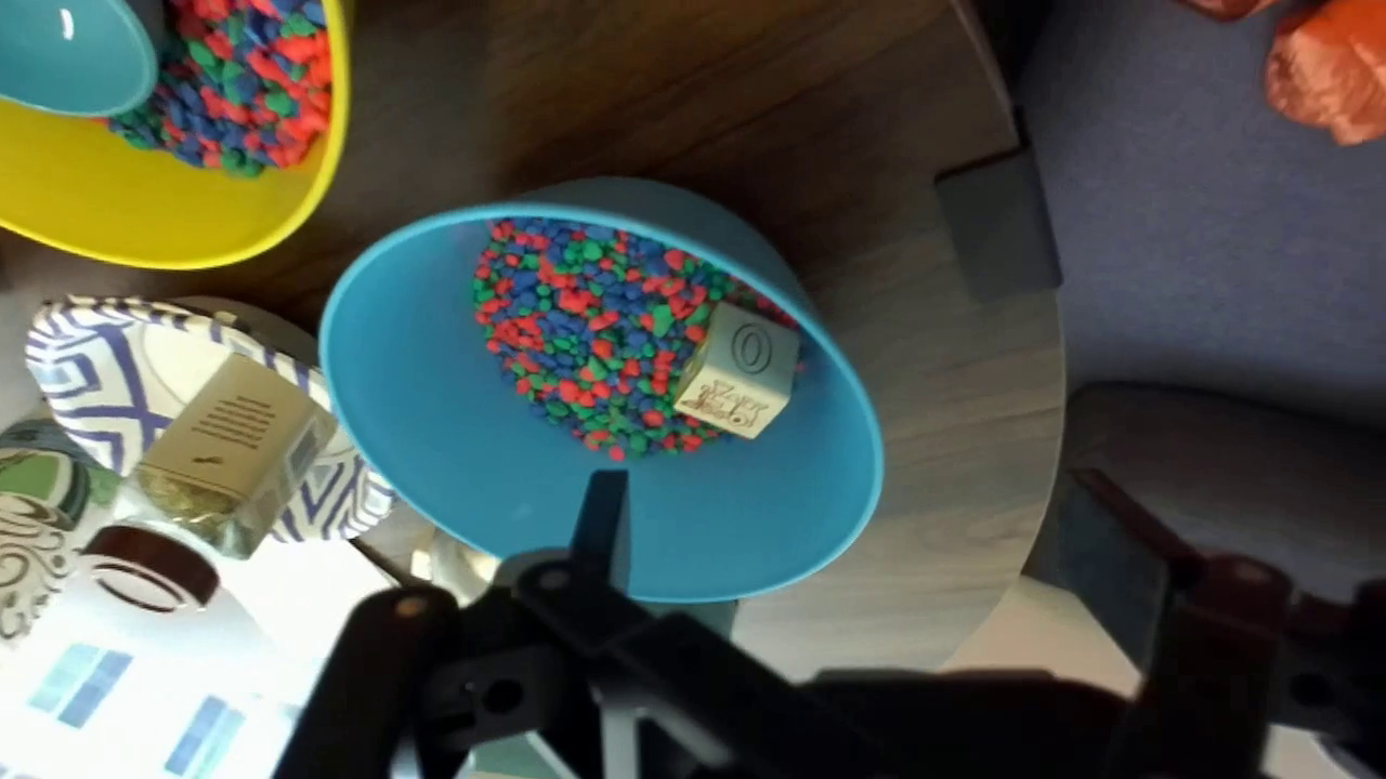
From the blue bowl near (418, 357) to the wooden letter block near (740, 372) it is 11.3 centimetres.
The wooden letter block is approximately 3.3 centimetres in width.
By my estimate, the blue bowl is 27.4 centimetres from the camera.
